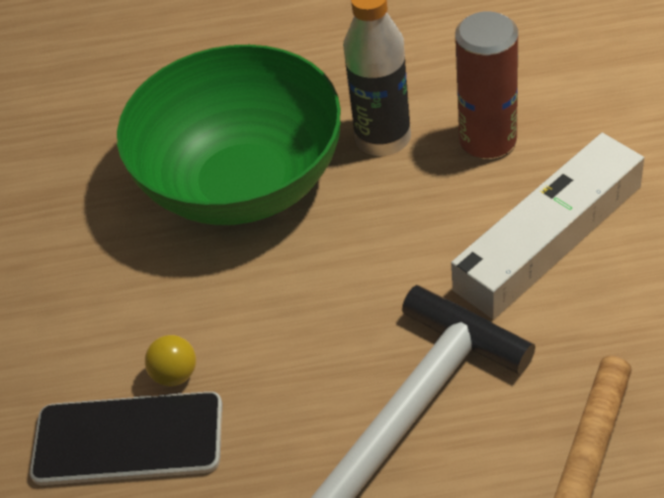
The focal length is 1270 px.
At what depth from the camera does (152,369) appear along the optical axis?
100.0 cm

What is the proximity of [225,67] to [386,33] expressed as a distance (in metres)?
0.183

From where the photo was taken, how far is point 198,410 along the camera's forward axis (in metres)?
0.997

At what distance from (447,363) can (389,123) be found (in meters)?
0.253

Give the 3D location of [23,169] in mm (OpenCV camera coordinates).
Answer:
(-289, -75, 1199)

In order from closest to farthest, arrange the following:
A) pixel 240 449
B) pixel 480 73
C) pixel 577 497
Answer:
1. pixel 577 497
2. pixel 240 449
3. pixel 480 73

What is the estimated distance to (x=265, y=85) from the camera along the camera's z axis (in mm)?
1184

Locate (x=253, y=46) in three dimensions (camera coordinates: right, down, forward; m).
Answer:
(-0.072, -0.185, 1.164)

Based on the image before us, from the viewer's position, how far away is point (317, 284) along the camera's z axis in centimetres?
107.6

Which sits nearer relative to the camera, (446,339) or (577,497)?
(577,497)

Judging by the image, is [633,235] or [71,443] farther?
[633,235]

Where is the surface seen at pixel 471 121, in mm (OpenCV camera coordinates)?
(123, -112, 1112)

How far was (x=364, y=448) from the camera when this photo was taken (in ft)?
3.083

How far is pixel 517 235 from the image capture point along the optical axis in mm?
1036

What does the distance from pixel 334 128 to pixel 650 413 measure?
0.369 meters

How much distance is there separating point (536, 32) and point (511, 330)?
36.4cm

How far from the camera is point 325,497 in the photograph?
3.008 ft

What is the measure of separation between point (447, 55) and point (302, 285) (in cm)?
30.7

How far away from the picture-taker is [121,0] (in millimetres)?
1346

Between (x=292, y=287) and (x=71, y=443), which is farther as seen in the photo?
(x=292, y=287)

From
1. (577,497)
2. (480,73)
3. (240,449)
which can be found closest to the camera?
(577,497)

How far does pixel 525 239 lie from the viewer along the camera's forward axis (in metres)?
1.033

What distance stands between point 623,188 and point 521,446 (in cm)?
26.0
